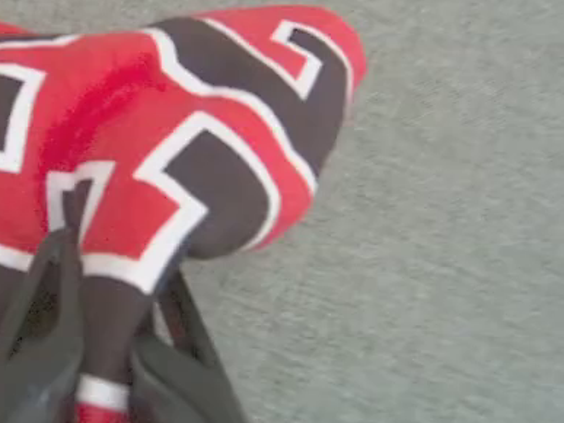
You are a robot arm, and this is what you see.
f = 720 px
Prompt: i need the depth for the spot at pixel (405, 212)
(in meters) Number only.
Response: 0.184

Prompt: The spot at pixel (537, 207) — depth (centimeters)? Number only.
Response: 19.3

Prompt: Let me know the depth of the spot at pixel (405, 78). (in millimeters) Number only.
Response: 196

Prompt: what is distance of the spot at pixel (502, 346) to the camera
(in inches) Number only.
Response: 7.1

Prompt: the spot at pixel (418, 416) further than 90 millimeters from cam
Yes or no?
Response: Yes

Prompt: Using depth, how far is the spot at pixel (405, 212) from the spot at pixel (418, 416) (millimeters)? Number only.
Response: 46

